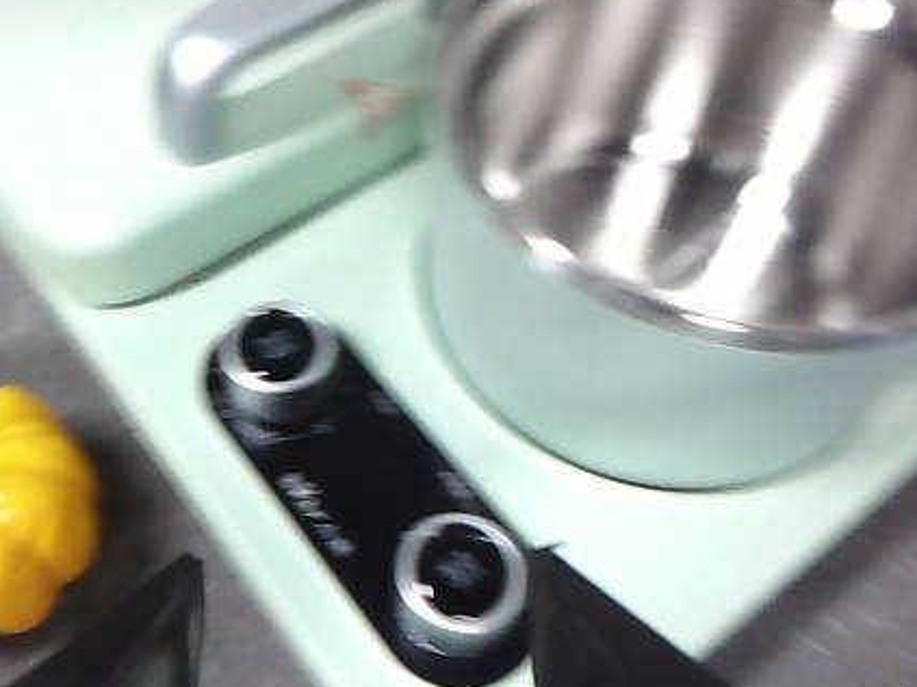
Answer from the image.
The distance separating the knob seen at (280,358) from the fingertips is 0.17 metres.
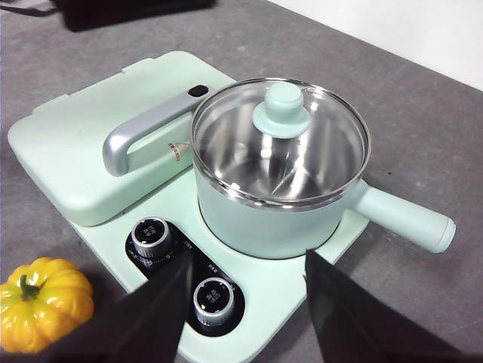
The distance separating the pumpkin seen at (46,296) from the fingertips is 0.25 metres.
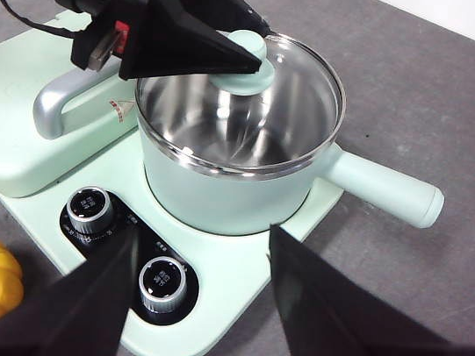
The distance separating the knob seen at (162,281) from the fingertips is 0.17 metres.
